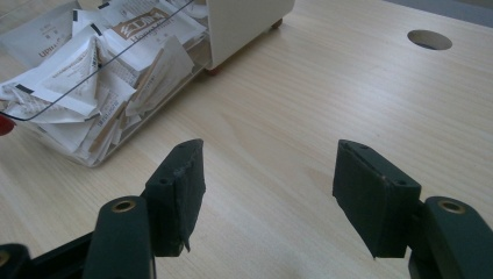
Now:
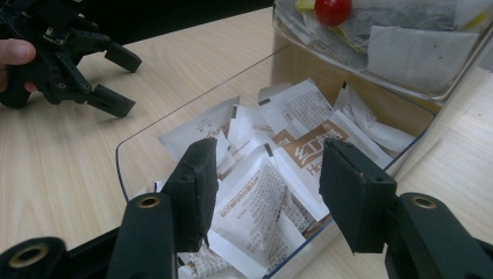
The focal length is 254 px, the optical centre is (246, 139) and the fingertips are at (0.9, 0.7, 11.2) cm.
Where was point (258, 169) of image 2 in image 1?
[88, 44]
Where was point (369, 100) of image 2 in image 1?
out of view
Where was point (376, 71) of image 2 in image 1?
out of view
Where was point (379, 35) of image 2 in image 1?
out of view
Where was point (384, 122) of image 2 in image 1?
[201, 3]
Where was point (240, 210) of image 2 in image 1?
[70, 72]
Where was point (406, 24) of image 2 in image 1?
out of view
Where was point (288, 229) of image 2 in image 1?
[119, 84]
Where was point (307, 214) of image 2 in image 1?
[134, 71]
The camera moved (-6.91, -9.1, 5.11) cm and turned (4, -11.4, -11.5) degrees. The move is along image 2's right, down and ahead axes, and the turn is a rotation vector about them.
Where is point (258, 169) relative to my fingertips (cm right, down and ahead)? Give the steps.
In image 1: (88, 44)
Lens distortion: small
Without the rotation = (88, 44) rotated by (-4, 11.4, 11.5) degrees = (171, 49)
Shift in y = 49 - 169 = -120 px
Pixels from centre = 49 - 139 = -90 px
Depth = (focal length · move down - pixels from centre · move ahead) / shift = (254 · (-9.1) - (-90) · 5.11) / (-120) = (-2311.4 - (-459.9)) / (-120) = -1851.5 / (-120) = 15.4 cm
Right of the camera = (x - centre x) · depth / focal length = (258 - 246) · 15.4 / 254 = 0.7 cm
Down from the camera = (y - centre y) · depth / focal length = (169 - 139) · 15.4 / 254 = 1.8 cm
From the fingertips = (right, down, depth) - fingertips = (0.7, 1.8, 15.4) - (0.9, 0.7, 11.2) = (-0.2, 1.1, 4.2) cm
If I closed now, would that point be between the fingertips? no
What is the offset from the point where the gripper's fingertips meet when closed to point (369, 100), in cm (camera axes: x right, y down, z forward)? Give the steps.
In image 1: out of view, so can't triangulate
Depth ≈ 17.7 cm
Right of the camera = (x - centre x) · depth / focal length = (369 - 246) · 17.7 / 254 = 8.6 cm
Down from the camera = (y - centre y) · depth / focal length = (100 - 139) · 17.7 / 254 = -2.7 cm
From the fingertips = (right, down, depth) - fingertips = (8.6, -2.7, 17.7) - (0.9, 0.7, 11.2) = (7.7, -3.4, 6.5) cm
If I closed now, would that point be between the fingertips? no
